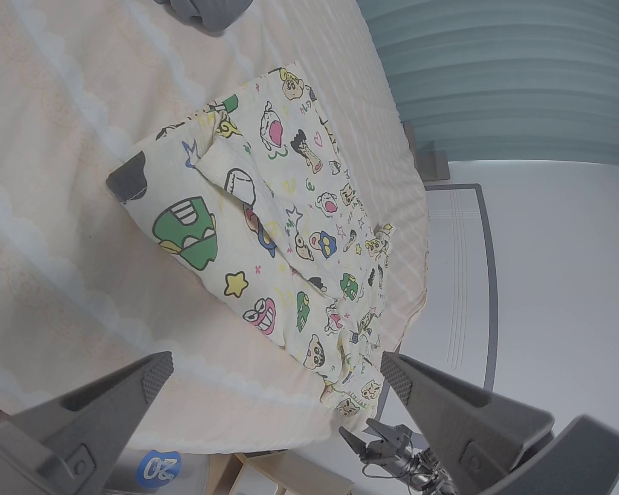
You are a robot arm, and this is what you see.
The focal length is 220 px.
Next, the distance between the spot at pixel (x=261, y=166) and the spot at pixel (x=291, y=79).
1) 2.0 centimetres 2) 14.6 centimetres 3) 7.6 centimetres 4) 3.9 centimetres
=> 2)
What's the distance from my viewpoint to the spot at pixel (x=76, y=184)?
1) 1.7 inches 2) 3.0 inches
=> 2)
